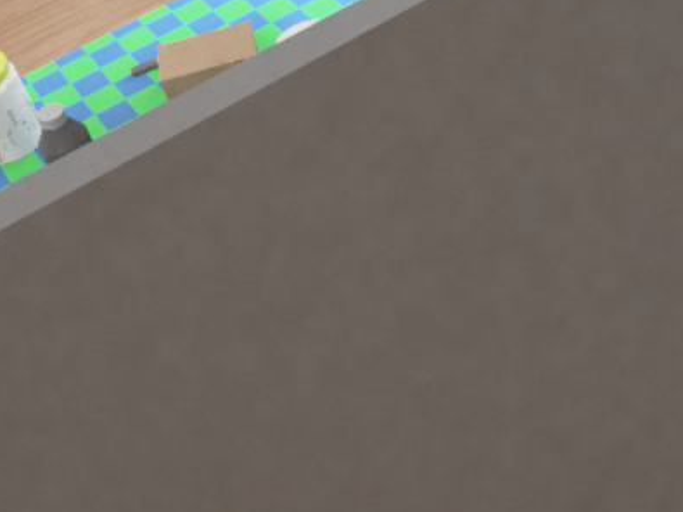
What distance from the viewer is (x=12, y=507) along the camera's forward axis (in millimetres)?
425

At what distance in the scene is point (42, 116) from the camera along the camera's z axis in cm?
105.8

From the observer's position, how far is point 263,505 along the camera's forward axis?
53.3 cm

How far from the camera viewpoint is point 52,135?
1065 mm

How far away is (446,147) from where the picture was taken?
0.445m

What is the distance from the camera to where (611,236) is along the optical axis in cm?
56.8

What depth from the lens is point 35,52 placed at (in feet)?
9.070

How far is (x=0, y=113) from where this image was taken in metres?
1.155

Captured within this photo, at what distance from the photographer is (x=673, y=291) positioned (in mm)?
652
